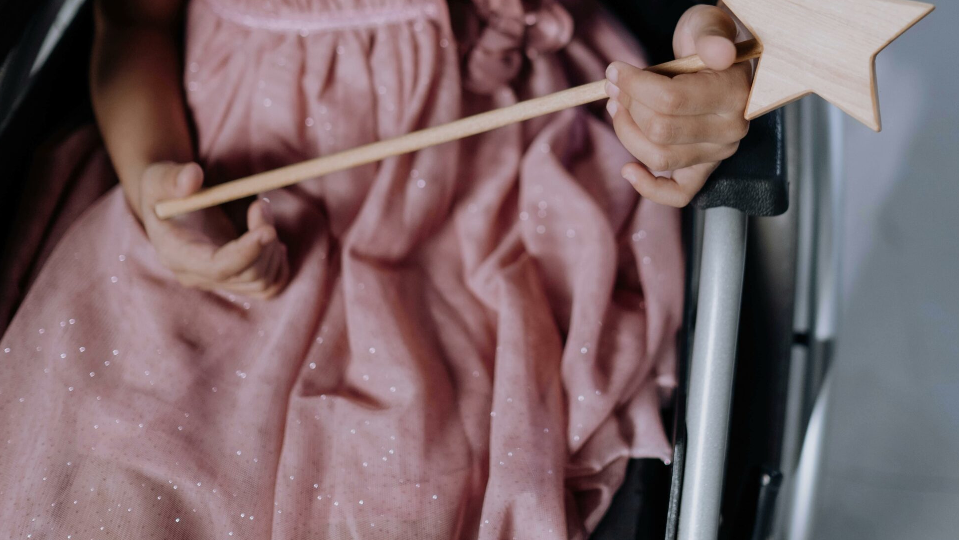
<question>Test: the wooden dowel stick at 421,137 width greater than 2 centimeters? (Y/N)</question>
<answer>N</answer>
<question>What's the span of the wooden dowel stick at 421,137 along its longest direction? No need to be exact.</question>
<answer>32 centimeters</answer>
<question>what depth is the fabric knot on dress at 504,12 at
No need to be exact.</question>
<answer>102 centimeters</answer>
